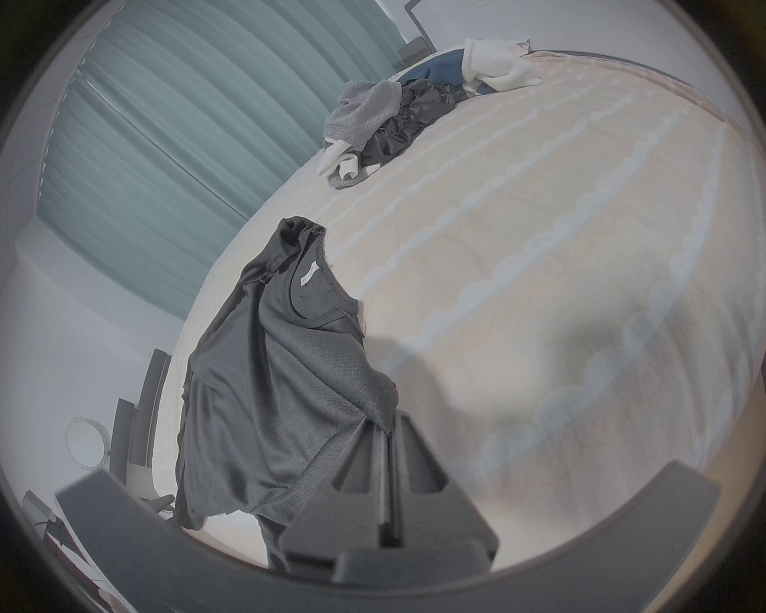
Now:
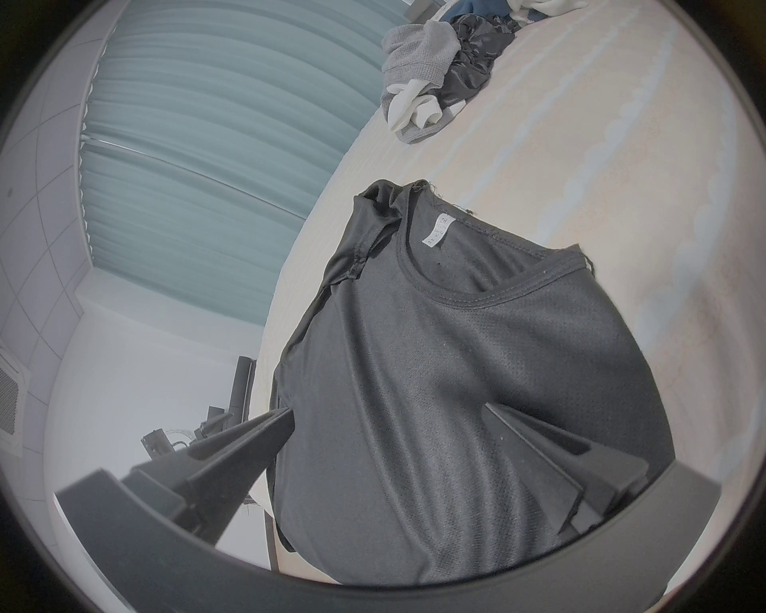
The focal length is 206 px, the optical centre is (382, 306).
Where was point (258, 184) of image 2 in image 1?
[212, 174]
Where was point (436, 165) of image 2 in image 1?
[336, 216]
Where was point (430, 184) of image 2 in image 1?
[325, 232]
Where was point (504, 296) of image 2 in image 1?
[322, 326]
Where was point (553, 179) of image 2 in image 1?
[384, 250]
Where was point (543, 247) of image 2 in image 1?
[351, 297]
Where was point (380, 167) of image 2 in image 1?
[309, 200]
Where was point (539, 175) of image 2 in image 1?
[379, 244]
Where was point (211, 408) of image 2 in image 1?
[120, 401]
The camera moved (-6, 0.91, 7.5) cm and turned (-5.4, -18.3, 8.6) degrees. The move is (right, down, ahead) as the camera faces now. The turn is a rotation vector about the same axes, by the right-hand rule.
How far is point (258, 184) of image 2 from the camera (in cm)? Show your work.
Match in image 1: (212, 174)
Lens distortion: too large to triangulate
Depth by eye ≈ 124.7 cm
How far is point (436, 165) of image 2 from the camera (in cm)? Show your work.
Match in image 1: (336, 216)
Lens distortion: too large to triangulate
Depth by eye ≈ 20.6 cm
